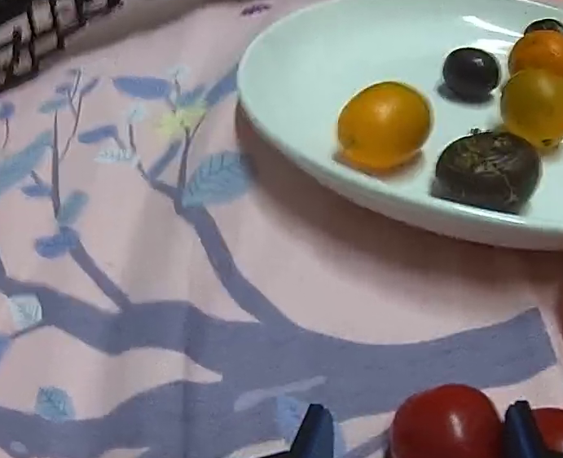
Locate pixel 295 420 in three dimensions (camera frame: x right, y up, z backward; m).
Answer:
(0.002, -0.056, -0.141)

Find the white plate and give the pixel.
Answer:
(287, 114)

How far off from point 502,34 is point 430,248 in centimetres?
20.9

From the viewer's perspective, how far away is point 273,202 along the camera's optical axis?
20.8 cm

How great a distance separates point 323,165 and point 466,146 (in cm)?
5.7

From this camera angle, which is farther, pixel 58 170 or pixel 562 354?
pixel 58 170

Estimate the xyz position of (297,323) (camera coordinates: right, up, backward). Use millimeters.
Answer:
(5, -31, -165)

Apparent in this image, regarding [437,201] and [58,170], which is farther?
[58,170]

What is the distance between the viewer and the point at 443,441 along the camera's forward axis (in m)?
0.107

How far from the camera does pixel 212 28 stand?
1.223ft

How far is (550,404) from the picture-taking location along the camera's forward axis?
13.1 centimetres

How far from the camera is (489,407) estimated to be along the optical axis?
0.369 ft

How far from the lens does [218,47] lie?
1.129 ft

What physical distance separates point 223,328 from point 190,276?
2.5cm

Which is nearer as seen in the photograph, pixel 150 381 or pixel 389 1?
pixel 150 381

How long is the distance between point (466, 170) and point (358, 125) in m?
0.046

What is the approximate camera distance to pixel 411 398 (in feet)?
0.391

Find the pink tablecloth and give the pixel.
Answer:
(10, 342)

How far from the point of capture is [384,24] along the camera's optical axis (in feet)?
1.014
